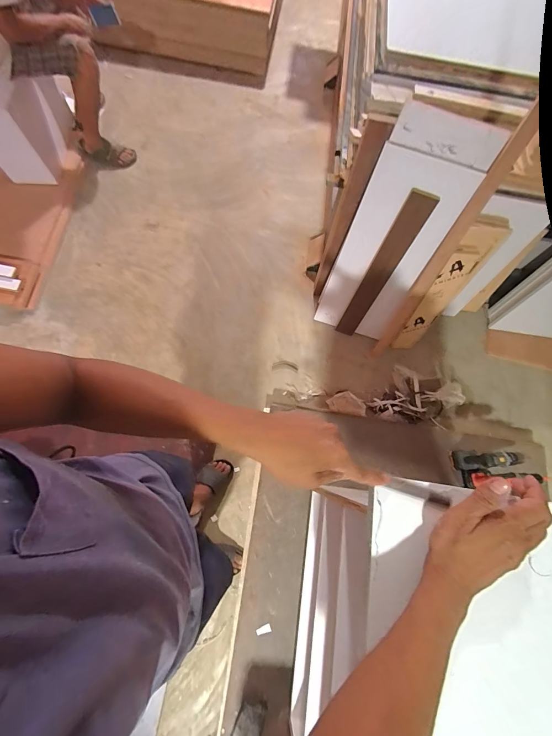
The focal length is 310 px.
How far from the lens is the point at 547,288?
200.2 centimetres

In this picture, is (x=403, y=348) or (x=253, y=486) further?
(x=403, y=348)

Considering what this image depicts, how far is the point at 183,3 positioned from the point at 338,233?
1835 millimetres

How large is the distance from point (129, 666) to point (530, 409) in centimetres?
180.1

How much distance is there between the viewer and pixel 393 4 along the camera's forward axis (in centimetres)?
131.7

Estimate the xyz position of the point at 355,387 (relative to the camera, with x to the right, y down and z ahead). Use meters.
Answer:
(0.376, 0.090, 1.482)

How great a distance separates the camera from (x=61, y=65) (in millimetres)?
1337

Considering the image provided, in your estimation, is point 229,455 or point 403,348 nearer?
point 229,455

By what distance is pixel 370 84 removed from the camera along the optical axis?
3.845 feet

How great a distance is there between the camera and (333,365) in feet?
4.980

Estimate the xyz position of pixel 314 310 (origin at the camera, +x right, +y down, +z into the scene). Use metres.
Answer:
(0.200, -0.297, 1.604)

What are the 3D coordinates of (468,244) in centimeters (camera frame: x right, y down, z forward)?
(66.8, -43.1, 108.3)

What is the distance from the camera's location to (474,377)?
151.4 centimetres

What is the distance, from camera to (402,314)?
1.355m

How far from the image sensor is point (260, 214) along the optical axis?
173.3 cm

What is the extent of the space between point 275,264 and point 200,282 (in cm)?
40.6

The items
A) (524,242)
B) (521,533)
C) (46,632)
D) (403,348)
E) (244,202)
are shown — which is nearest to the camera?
(46,632)

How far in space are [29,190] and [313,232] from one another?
152.7 centimetres

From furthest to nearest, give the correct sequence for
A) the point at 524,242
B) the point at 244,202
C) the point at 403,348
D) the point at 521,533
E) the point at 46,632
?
the point at 244,202 > the point at 403,348 > the point at 524,242 > the point at 521,533 > the point at 46,632

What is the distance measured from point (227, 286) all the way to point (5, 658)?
1532mm

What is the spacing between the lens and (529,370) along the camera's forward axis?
5.020ft

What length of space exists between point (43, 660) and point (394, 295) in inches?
54.09
